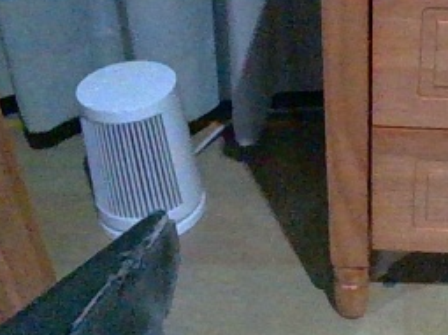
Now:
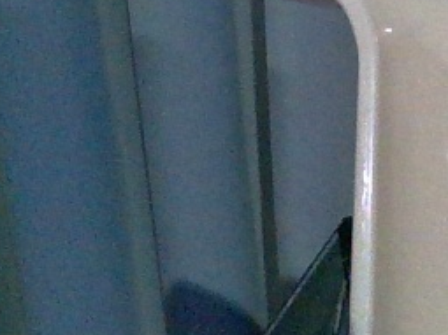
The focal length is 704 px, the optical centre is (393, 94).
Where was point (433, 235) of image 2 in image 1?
moved
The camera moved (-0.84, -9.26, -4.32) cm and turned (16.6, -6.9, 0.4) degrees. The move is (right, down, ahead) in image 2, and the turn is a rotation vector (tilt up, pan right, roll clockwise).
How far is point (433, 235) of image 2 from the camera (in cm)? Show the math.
In image 1: it moved, so can't triangulate
Estimated depth ≈ 8.9 cm
